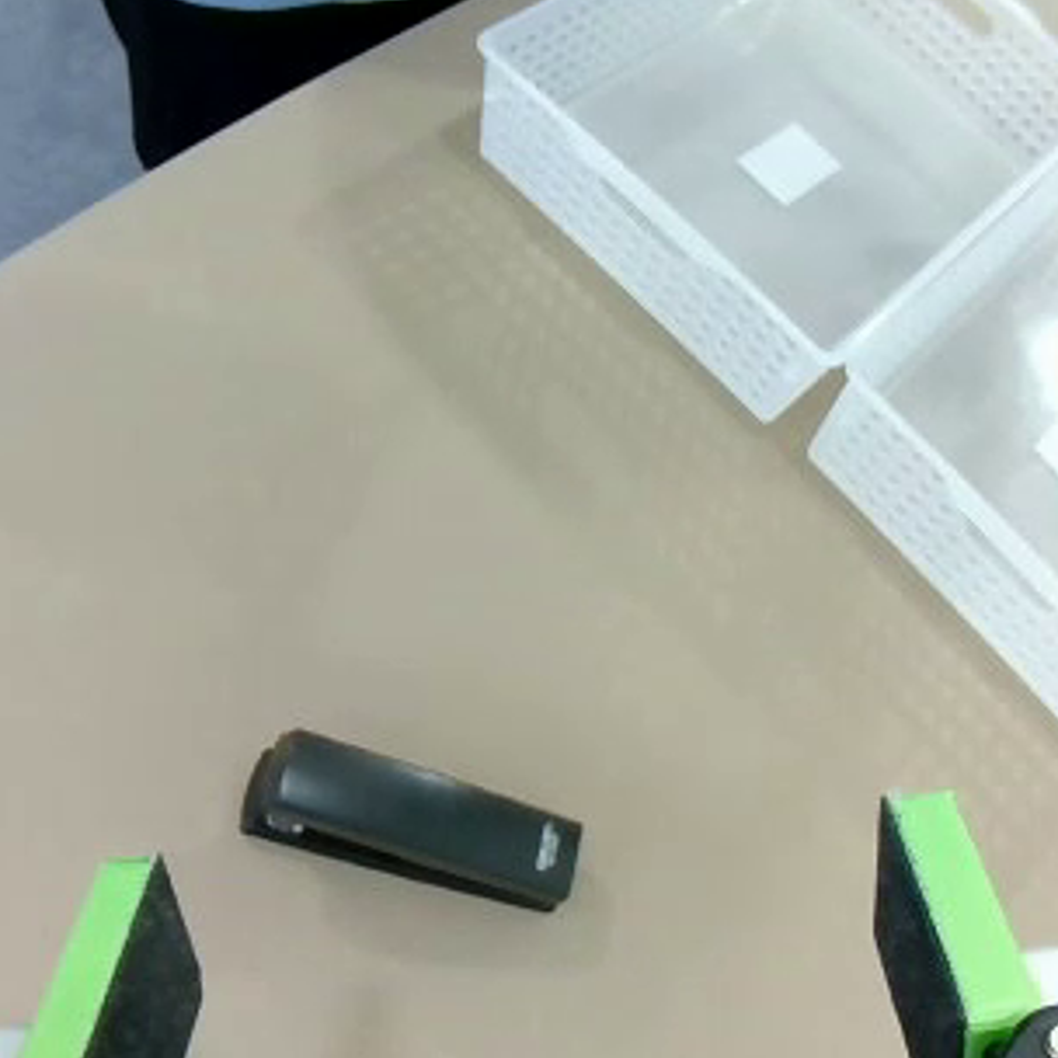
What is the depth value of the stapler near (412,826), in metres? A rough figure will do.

Depth: 0.41 metres.

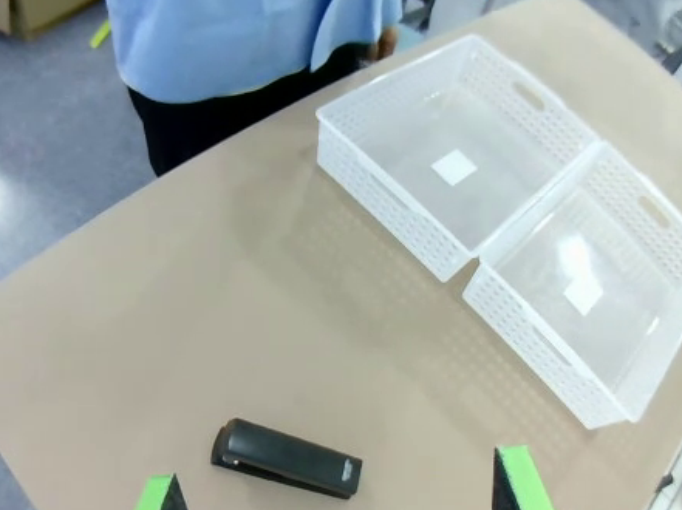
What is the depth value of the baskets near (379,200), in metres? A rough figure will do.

Depth: 0.55 metres.

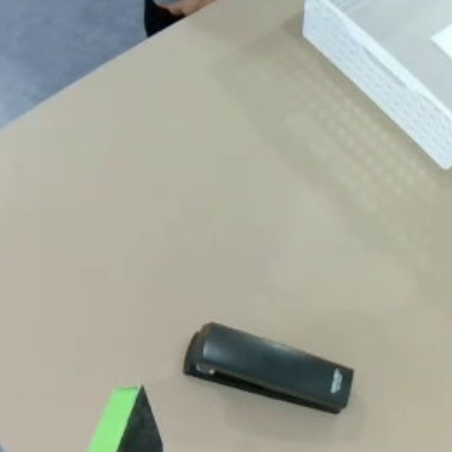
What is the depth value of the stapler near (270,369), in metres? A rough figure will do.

Depth: 0.41 metres.

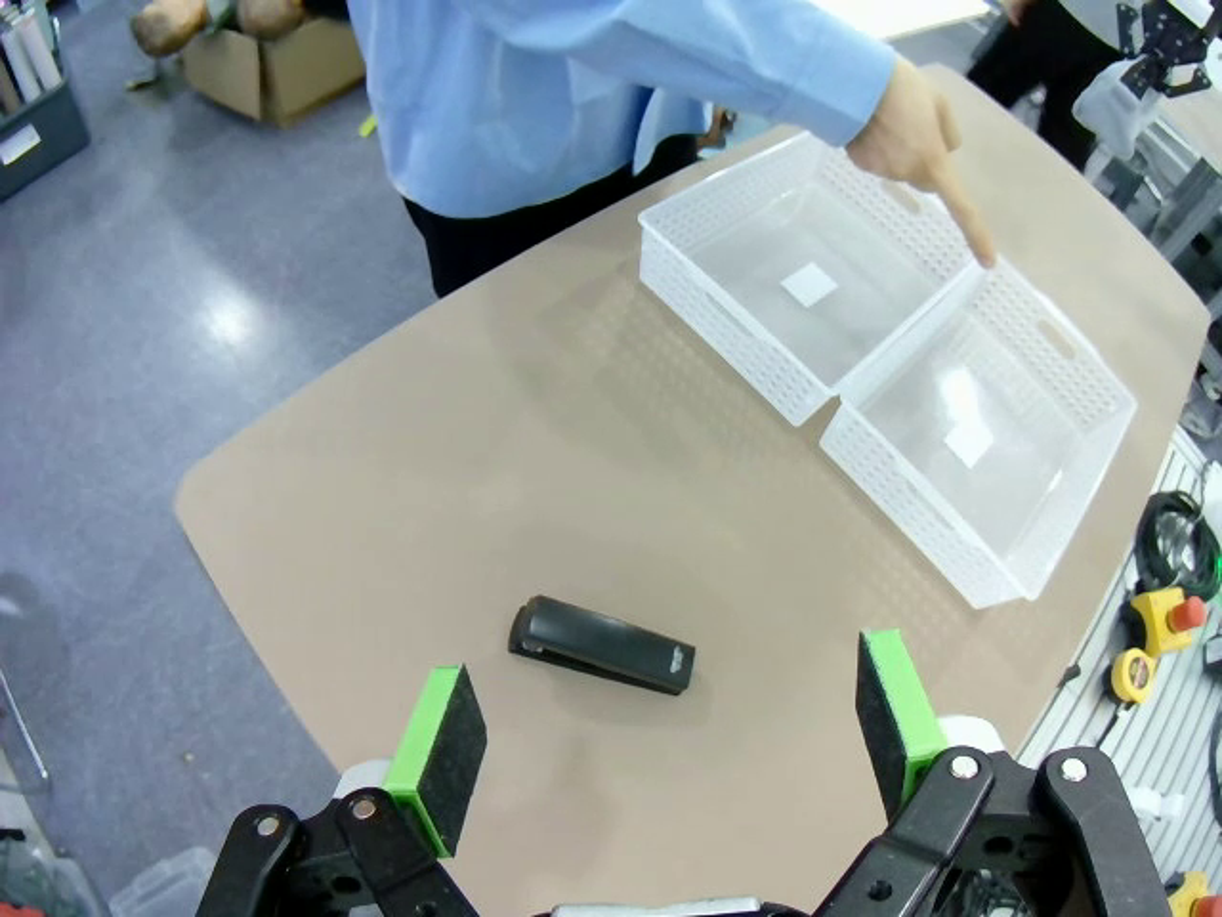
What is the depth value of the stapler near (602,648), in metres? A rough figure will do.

Depth: 0.41 metres.

